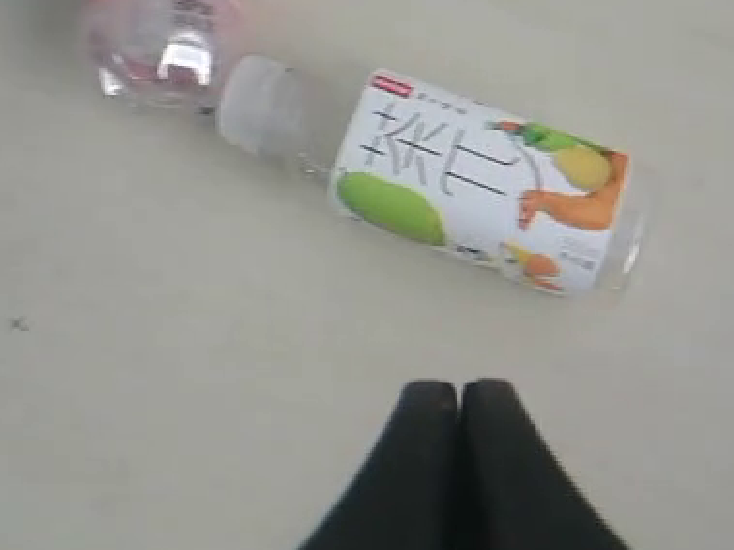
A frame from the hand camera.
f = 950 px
please estimate depth for the point at [351, 80]
Measure in cm.
44.1 cm
So how far is the point at [485, 448] from the point at [243, 99]? Measure in cm.
31.8 cm
Can you tell me which is farther away, the point at [107, 397] or the point at [485, 448]?
The point at [107, 397]
Report the depth value at the point at [506, 256]. Measure in cm.
37.4 cm
Could you estimate how far the point at [643, 508] is from the camera? Measure in cm.
40.7 cm
What's the z-distance of the point at [243, 99] from the camera? Measure in cm.
39.7 cm
i need the depth for the point at [589, 260]
Measure in cm.
36.2 cm
